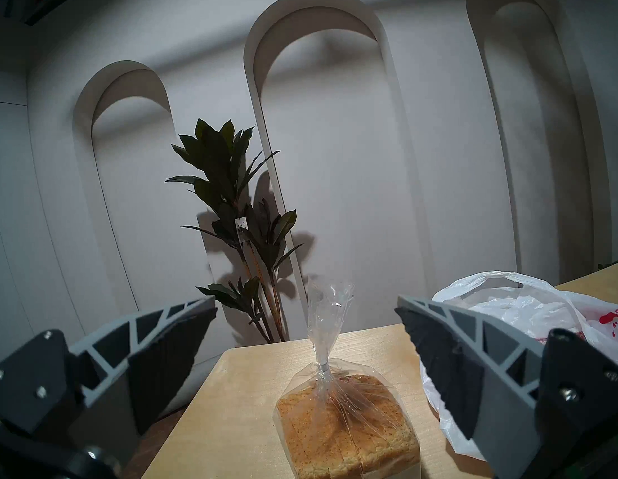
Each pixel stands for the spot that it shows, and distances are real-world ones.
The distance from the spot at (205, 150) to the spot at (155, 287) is 1.22 m.
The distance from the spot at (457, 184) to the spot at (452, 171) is 0.07 m.
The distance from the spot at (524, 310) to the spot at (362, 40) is 1.67 m.
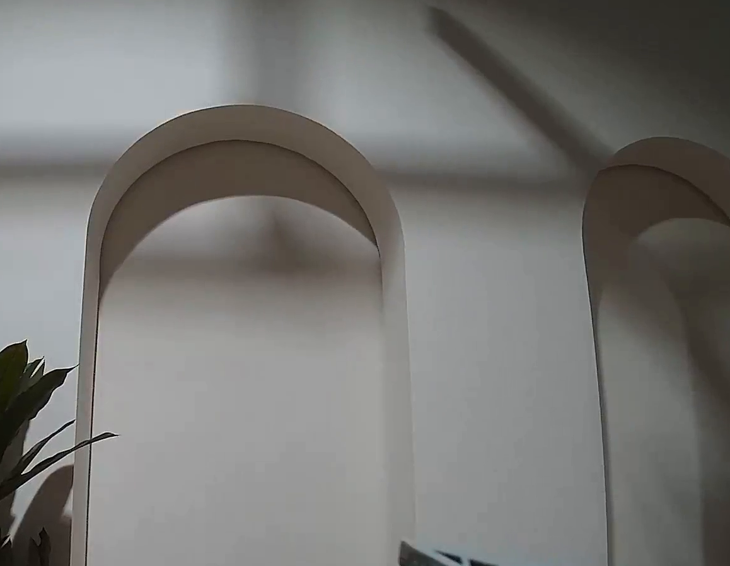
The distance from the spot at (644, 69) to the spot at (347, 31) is 0.94 m.
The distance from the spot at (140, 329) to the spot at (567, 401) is 1.12 m.
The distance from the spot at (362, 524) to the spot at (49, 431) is 0.84 m.
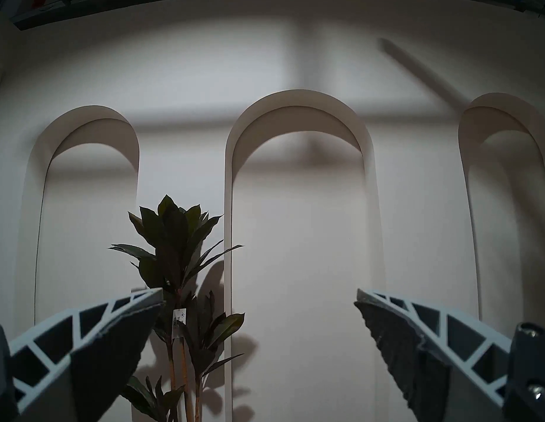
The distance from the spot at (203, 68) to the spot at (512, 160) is 2.05 m.
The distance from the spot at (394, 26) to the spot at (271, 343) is 2.05 m.
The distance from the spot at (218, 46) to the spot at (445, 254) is 1.74 m.
